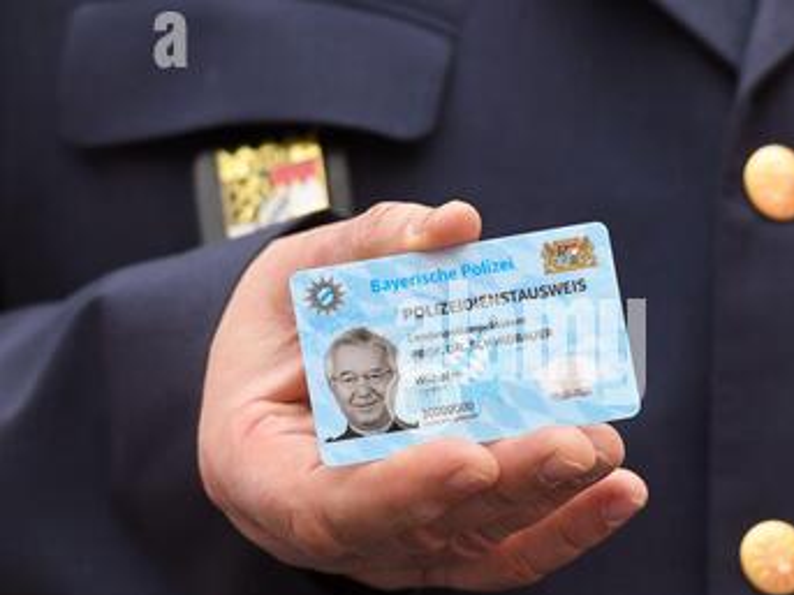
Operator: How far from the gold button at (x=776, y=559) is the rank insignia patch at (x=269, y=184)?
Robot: ~7.8 in
